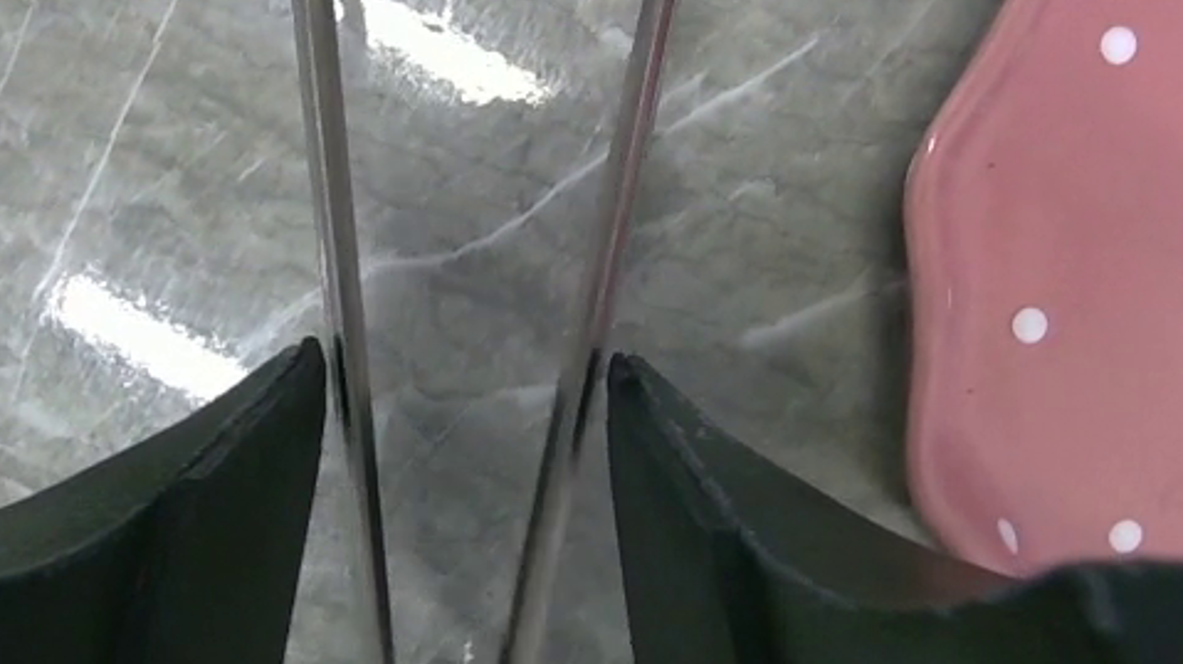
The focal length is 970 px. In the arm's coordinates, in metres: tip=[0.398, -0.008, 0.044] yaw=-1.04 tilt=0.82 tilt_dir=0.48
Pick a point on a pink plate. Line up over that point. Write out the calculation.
Pink plate: pixel (1102, 188)
Spot straight below the gripper: (463, 339)
Error right in the picture: about 0.113 m
Error up in the picture: about 0.029 m
Picture right, in the arm's axes = (cos(yaw), sin(yaw)) = (cos(-1.04), sin(-1.04)) = (0.506, -0.862)
Picture up, in the arm's axes = (-sin(yaw), cos(yaw)) = (0.862, 0.506)
Move = error right * picture right + error up * picture up = 0.113 * (0.506, -0.862) + 0.029 * (0.862, 0.506) = (0.082, -0.083) m
Goal = tip + move = (0.398, -0.008) + (0.082, -0.083) = (0.480, -0.091) m
Distance to move = sqrt(0.082^2 + (-0.083)^2) = 0.117 m
Lined up already (within 0.02 m)? 0.117 >= 0.02, so no
